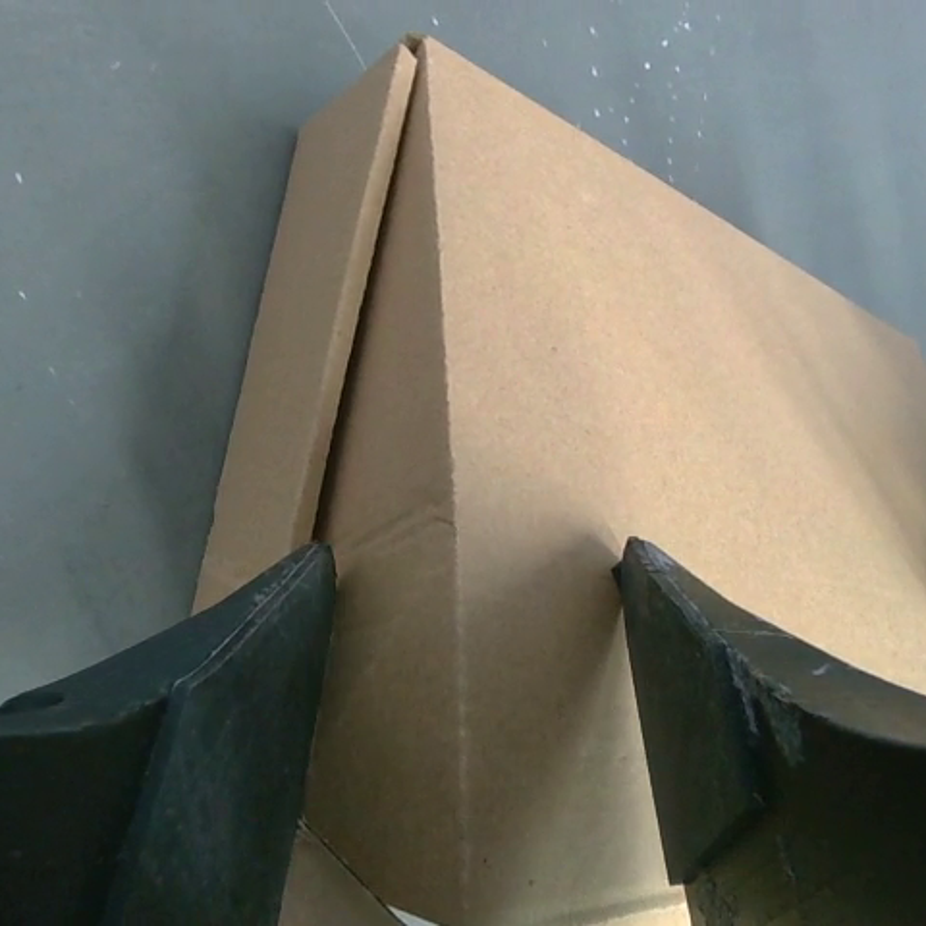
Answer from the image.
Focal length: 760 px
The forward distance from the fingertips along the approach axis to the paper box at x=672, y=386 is 0.047 m.
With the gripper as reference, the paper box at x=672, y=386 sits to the right.
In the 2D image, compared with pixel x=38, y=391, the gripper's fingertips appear lower.
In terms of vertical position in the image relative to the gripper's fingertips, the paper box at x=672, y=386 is further up.
